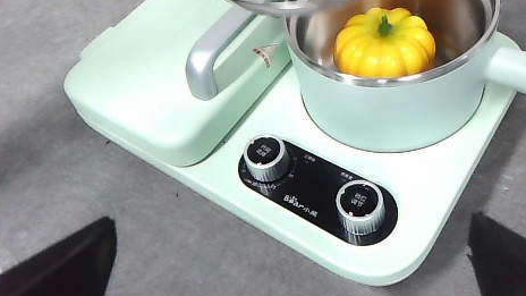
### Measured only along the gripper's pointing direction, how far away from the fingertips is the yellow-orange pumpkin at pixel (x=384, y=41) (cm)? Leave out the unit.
28.9

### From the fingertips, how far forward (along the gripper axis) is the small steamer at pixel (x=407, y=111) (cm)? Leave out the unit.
22.6

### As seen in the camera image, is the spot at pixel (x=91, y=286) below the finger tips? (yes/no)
yes

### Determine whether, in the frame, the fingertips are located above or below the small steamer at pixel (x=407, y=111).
below

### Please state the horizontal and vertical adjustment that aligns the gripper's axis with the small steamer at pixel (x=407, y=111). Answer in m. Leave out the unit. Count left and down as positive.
-0.080, 0.058

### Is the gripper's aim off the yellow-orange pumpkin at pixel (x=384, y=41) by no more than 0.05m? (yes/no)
no

